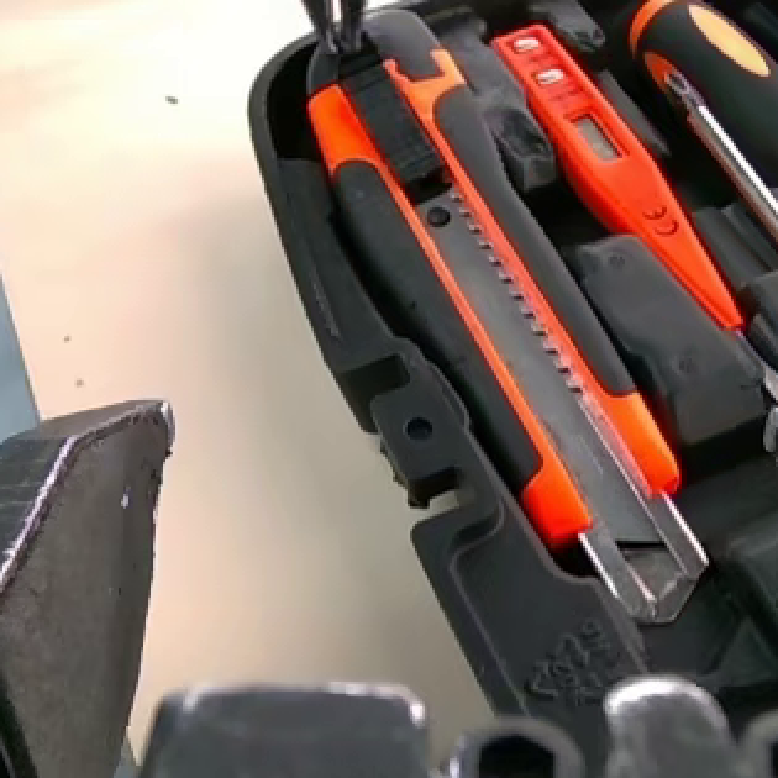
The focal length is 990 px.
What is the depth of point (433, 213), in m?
0.206
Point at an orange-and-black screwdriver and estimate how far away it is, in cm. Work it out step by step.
Pixel: (445, 235)
Edges: (438, 363), (576, 286)
Size in pixels = sqrt((576 - 438)**2 + (363 - 286)**2) = 158 px
Actual size ~ 3.2 cm
Distance = focal length * actual size / size in pixels = 990 * 3.2 / 158 = 20.1 cm
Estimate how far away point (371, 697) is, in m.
0.053
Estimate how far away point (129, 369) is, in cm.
22.5
